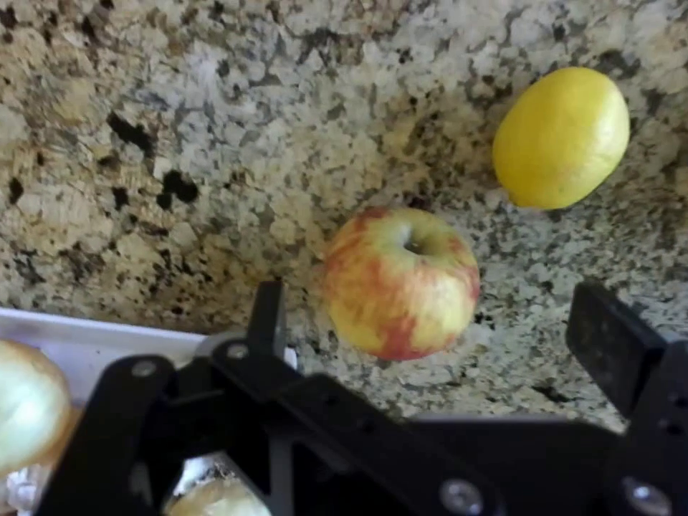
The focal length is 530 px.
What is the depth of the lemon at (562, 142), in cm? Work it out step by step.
True size ≈ 5.7 cm
Edges: (520, 94), (600, 184)
Apparent size = √((600 − 520)² + (184 − 94)²) = 120 px
Depth = focal length × true size ÷ apparent size = 530 × 5.7 ÷ 120 = 25.2 cm
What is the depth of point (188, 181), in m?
0.320
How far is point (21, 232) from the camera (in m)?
0.345
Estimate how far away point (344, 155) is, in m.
0.305
